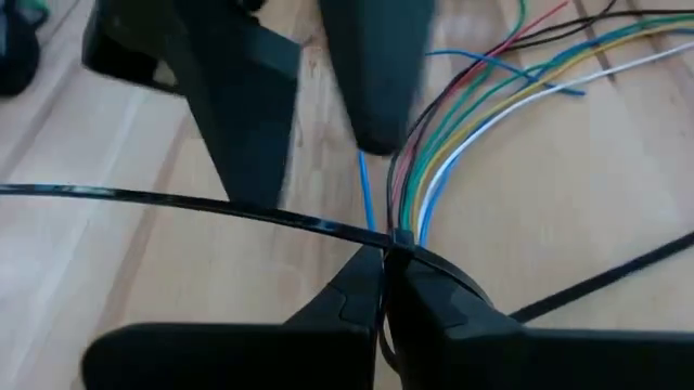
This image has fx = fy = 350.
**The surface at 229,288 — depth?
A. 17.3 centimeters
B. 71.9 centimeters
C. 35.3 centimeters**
A

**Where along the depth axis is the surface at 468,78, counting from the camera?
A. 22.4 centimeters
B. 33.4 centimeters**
A

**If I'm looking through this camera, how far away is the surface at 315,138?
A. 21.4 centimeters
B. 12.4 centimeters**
A

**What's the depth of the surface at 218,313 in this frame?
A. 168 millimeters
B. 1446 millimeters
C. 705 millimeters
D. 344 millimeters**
A

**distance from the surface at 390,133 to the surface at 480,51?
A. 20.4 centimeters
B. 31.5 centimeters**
A

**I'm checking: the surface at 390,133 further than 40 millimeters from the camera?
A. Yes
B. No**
A

